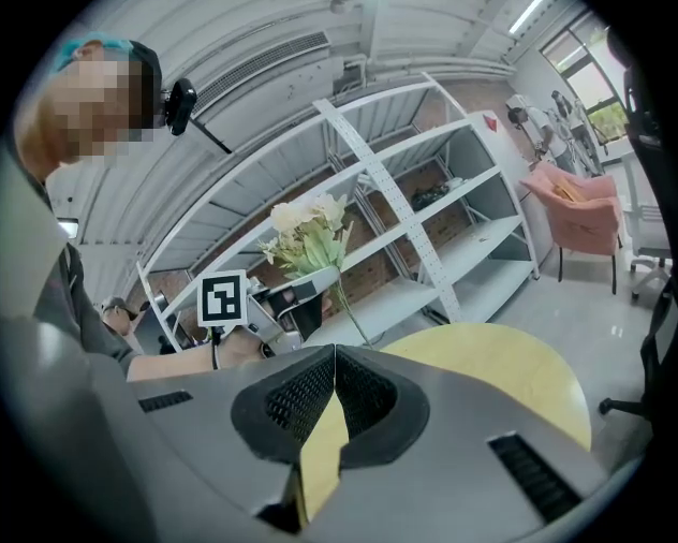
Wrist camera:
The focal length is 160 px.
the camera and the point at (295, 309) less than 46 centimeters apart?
yep
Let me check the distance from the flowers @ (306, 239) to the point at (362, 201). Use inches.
51.8 inches
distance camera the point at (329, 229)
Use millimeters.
236 millimeters
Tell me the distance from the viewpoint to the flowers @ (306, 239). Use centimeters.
22.7 centimeters
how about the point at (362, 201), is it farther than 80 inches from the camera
nope
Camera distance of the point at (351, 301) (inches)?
60.5 inches
